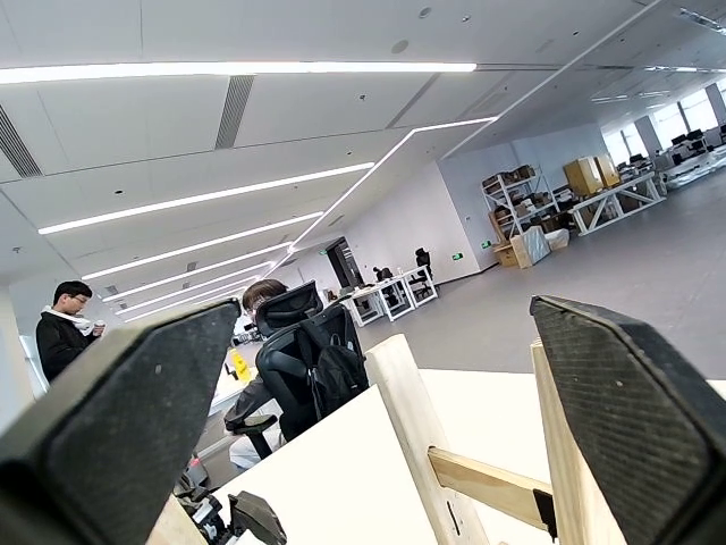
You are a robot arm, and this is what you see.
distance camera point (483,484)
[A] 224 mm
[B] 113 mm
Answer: A
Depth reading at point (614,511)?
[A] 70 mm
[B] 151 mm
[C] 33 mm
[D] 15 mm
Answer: A
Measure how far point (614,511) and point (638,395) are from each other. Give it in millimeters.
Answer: 29 mm
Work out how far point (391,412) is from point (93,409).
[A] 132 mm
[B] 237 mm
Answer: B
